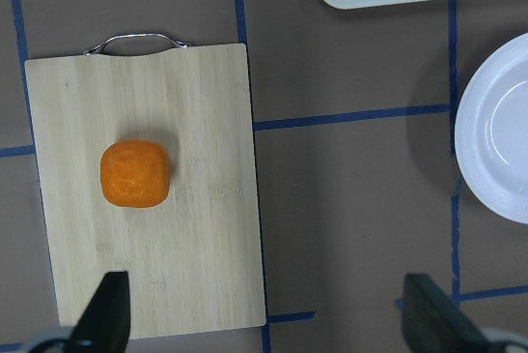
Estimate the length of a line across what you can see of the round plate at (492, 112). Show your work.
True size ≈ 17.1 cm
Opposite edges: (491, 55), (491, 209)
Apparent size = 209 − 55 = 154 px
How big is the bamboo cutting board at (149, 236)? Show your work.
True size ≈ 32.1 cm
Opposite edges: (135, 57), (158, 336)
Apparent size = √((158 − 135)² + (336 − 57)²) = 280 px
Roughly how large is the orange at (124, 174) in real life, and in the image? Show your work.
True size ≈ 6.7 cm
Opposite edges: (100, 174), (169, 174)
Apparent size = 169 − 100 = 69 px
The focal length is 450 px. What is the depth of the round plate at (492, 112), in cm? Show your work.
Distance = focal length × true size ÷ apparent size = 450 × 17.1 ÷ 154 = 50.0 cm
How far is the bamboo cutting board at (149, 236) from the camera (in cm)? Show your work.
Distance = focal length × true size ÷ apparent size = 450 × 32.1 ÷ 280 = 51.6 cm
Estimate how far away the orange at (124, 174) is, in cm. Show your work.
Distance = focal length × true size ÷ apparent size = 450 × 6.7 ÷ 69 = 43.7 cm
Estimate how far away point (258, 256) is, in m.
0.521
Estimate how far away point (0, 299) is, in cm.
52.3
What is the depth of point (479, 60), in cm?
51.4
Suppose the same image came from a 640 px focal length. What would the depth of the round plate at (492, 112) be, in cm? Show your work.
Distance = focal length × true size ÷ apparent size = 640 × 17.1 ÷ 154 = 71.1 cm
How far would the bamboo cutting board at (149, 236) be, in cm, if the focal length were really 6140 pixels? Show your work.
Distance = focal length × true size ÷ apparent size = 6140 × 32.1 ÷ 280 = 703.9 cm
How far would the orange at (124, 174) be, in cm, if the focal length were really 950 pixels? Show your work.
Distance = focal length × true size ÷ apparent size = 950 × 6.7 ÷ 69 = 92.2 cm
